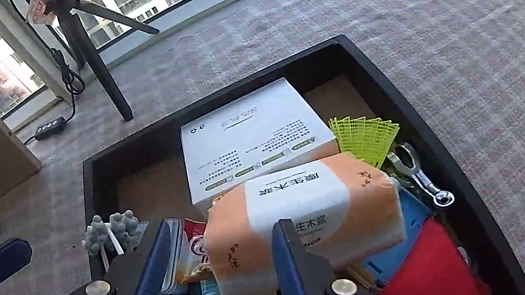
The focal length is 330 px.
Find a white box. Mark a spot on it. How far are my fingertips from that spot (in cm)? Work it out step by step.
Where the fingertips would meet: pixel (222, 232), depth: about 12.9 cm
White box: pixel (267, 131), depth: about 27.3 cm
Forward = object depth - fingertip depth = 27.3 - 12.9 = 14.4 cm
Right of the fingertips: about 3.9 cm
Down from the fingertips: about -4.5 cm
Straight-line distance = sqrt(forward^2 + right^2 + down^2) = sqrt(14.4^2 + 3.9^2 + (-4.5)^2) = 15.6 cm
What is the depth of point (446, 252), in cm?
17.5
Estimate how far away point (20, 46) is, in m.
0.404
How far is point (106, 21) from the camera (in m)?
0.502
